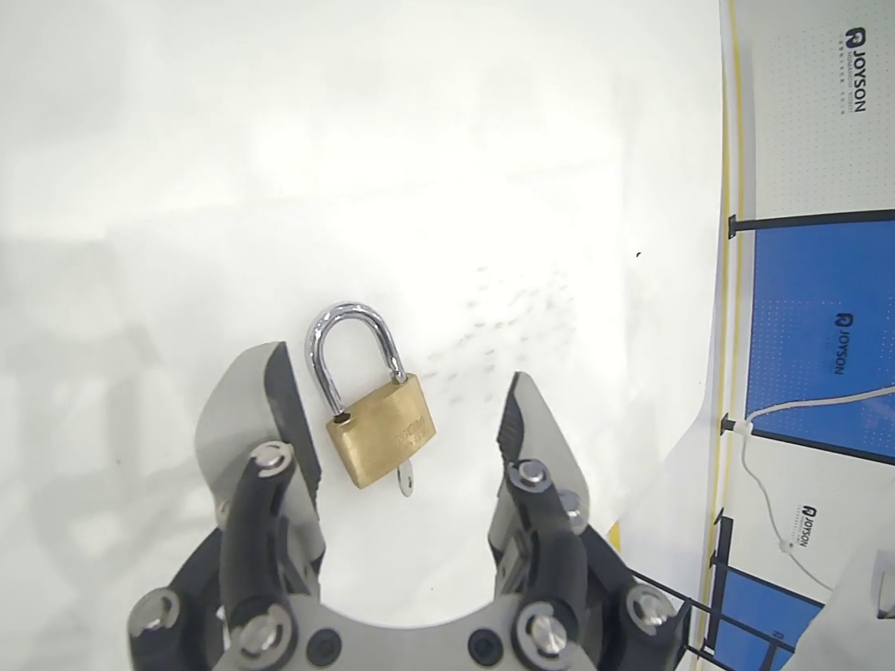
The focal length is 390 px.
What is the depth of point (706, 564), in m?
3.589
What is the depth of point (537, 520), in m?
0.075
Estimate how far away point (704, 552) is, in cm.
344.1
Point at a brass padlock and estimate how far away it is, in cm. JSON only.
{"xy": [376, 435], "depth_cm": 16.7}
